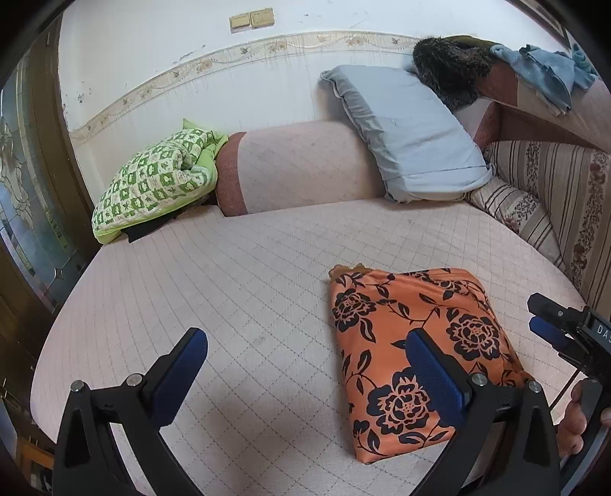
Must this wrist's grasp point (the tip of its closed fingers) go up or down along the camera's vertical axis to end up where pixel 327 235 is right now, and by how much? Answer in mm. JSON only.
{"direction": "up", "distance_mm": 97}

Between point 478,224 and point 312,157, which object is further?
point 312,157

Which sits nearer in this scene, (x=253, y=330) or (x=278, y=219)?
(x=253, y=330)

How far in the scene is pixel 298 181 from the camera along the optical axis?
66.9 cm

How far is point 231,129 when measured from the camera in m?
0.827

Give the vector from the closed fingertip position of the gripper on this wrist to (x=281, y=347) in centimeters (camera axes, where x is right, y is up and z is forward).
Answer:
(-3.4, -8.9, 20.0)

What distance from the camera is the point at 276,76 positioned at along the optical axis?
703 mm

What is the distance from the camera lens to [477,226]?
0.495m

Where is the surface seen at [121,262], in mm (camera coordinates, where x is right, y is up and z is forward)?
(-559, 0, 559)

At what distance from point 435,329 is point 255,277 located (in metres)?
0.333

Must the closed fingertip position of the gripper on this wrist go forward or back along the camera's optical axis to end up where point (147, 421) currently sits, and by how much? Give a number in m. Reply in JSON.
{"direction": "back", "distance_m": 0.086}

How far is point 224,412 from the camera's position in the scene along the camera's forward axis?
25.1 cm

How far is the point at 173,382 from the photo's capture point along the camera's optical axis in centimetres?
7.3

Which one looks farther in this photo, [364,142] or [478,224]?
[364,142]

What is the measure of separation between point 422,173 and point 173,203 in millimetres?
684

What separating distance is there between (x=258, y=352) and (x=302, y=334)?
0.236 feet

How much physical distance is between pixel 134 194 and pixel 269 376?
62.9cm

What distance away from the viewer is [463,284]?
0.310 m

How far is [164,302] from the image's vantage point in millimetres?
424

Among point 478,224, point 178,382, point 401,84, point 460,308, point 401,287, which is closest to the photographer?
point 178,382

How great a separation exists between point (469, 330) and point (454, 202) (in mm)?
520

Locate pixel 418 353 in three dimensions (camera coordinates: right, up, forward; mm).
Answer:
(53, -42, 95)

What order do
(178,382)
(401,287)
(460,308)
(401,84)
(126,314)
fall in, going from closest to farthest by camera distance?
(178,382) → (460,308) → (401,287) → (126,314) → (401,84)

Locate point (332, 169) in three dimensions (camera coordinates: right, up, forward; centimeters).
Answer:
(8.2, 27.4, 65.5)

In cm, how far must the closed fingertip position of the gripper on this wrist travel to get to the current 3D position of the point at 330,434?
19.1

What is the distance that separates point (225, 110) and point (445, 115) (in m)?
0.827

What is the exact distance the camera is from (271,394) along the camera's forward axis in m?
0.272
